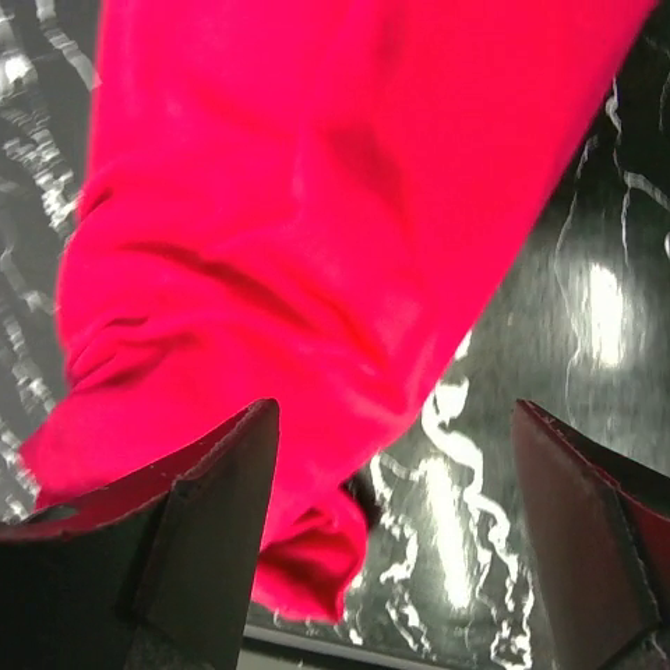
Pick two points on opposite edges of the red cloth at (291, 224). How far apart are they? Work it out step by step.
Physical size ≈ 17.6 cm
Edges: (94, 124), (475, 319)
Apparent size = sqrt((475 - 94)^2 + (319 - 124)^2) = 428 px
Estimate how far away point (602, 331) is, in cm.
20.4
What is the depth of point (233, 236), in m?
0.220
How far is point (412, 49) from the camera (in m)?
0.175
